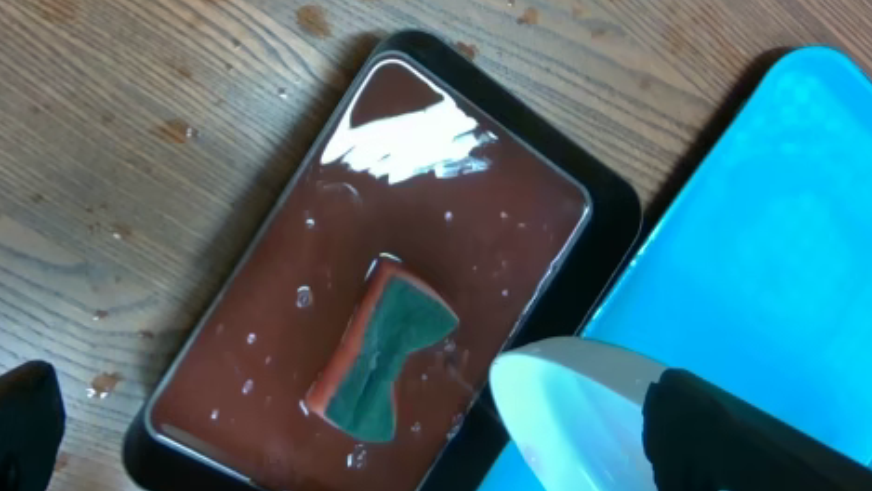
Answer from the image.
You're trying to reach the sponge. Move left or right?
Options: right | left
right
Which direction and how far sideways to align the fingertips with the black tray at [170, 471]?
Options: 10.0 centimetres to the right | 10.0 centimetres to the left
10.0 centimetres to the left
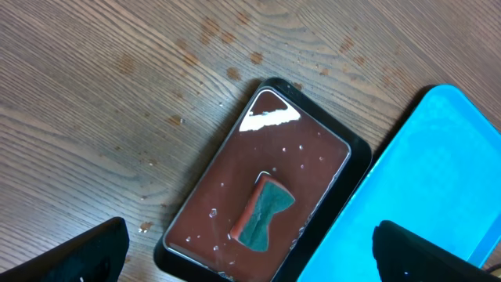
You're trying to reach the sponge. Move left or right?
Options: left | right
right
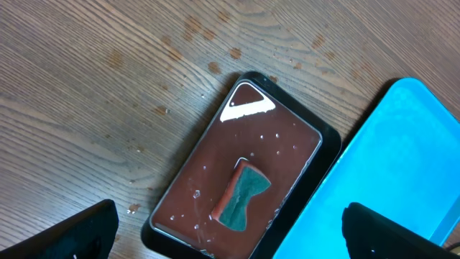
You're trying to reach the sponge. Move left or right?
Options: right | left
right
